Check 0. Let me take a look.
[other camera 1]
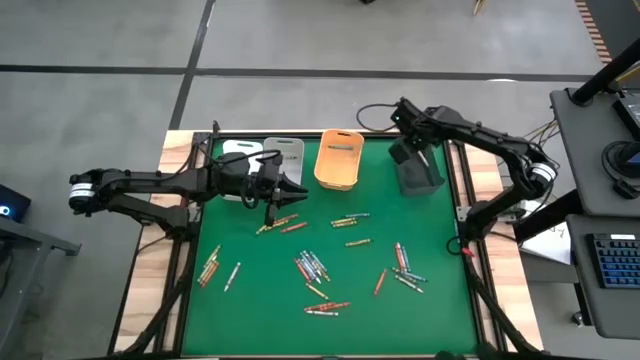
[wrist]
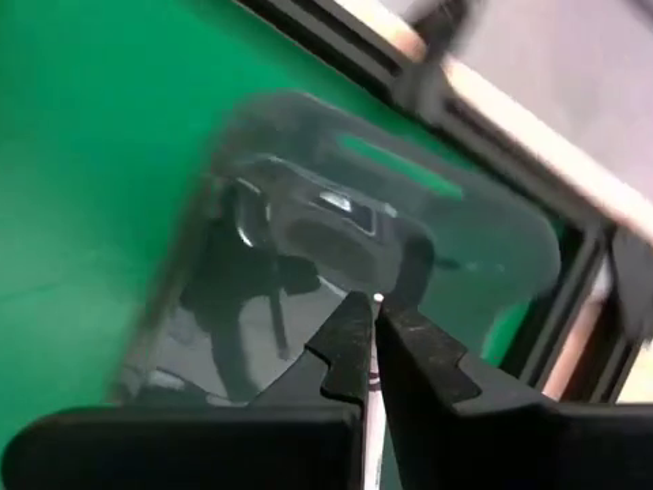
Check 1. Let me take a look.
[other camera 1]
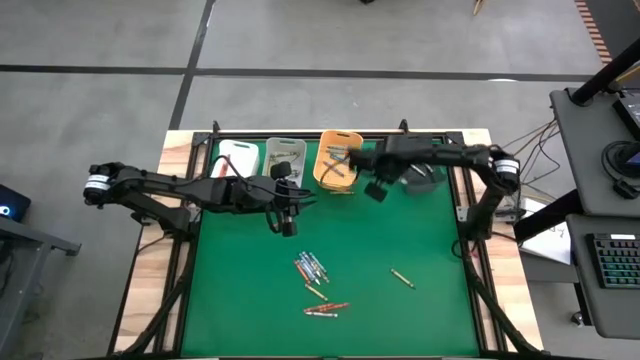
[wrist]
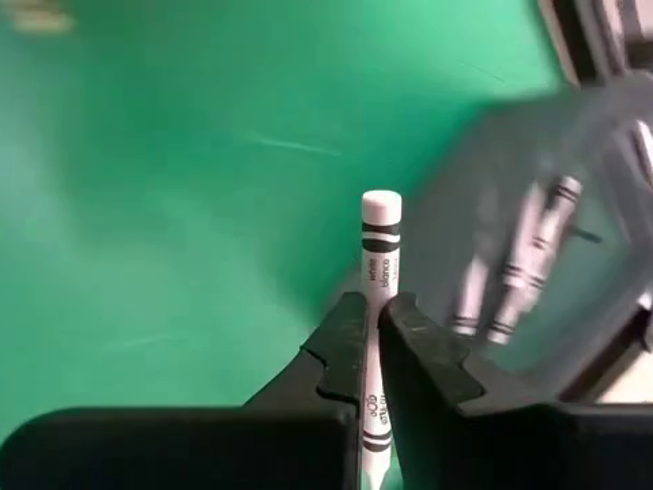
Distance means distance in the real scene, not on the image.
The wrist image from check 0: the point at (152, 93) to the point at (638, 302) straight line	29.6cm.
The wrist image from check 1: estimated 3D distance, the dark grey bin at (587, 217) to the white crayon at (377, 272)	25.6cm.
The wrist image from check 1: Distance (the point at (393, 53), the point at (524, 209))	12.4cm.
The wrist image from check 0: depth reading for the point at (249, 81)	21.5cm.
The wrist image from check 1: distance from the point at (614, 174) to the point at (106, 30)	27.2cm.
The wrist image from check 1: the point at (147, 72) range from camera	18.5cm.
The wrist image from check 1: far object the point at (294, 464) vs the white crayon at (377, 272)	The white crayon at (377, 272).
